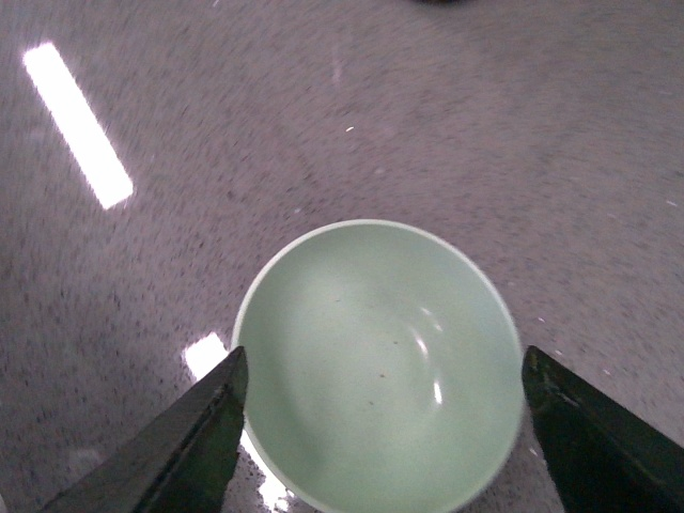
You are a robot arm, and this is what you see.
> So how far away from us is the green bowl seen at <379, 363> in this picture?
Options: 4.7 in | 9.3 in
9.3 in
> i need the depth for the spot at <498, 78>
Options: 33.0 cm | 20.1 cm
33.0 cm
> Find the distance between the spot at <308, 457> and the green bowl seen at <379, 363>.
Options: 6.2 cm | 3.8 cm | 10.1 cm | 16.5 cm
6.2 cm
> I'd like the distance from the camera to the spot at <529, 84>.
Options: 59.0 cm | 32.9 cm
32.9 cm
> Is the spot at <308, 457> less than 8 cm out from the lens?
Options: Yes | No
No
